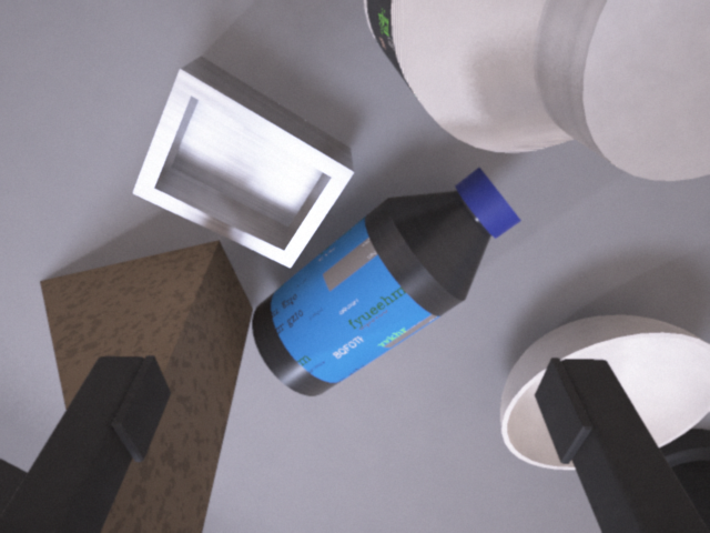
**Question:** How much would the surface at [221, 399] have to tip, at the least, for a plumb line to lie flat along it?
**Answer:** Approx. 0°.

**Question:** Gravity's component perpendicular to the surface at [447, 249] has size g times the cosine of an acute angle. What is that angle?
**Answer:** Approx. 37°.

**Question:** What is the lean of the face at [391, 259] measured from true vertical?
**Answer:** Approx. 47°.

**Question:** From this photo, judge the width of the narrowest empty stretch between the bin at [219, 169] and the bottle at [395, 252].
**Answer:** Approx. 7 mm.

